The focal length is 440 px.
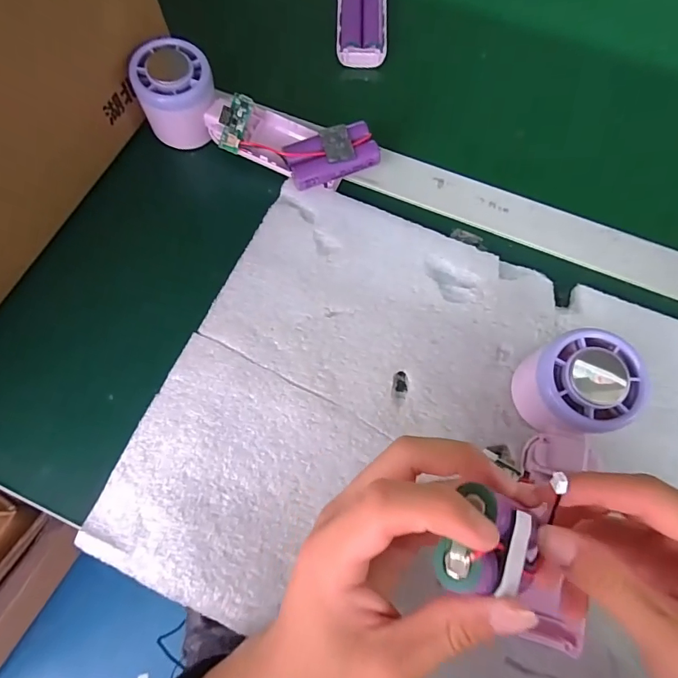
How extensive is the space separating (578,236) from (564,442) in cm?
17.3

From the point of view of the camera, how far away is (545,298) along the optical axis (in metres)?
0.307

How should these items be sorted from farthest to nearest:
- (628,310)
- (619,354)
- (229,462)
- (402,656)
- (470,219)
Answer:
(470,219)
(628,310)
(229,462)
(619,354)
(402,656)

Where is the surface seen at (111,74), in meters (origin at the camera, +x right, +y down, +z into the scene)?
(-0.163, -0.189, 0.317)

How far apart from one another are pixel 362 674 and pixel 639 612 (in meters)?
0.105

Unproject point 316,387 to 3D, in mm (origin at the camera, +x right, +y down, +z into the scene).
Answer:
(-14, 31, 286)

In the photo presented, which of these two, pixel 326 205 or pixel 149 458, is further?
pixel 326 205

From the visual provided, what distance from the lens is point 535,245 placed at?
333 millimetres

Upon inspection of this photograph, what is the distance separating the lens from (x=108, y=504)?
268mm

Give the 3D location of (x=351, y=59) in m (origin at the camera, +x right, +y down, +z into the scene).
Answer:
(0.011, -0.248, 0.393)

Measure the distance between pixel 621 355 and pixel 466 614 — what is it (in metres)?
0.163

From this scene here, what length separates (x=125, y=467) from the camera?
0.273 m

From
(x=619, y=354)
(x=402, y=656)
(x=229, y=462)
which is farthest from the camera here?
(x=229, y=462)

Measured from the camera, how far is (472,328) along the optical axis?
303 millimetres

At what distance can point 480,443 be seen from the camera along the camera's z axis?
0.921 feet

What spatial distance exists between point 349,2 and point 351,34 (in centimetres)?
3.4

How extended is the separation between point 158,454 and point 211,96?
0.263 m

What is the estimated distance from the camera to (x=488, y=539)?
0.141 meters

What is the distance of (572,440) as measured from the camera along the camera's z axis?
0.814 feet

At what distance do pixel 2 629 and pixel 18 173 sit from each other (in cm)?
84.1

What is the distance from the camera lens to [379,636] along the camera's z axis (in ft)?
0.528

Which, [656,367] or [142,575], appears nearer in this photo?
[142,575]
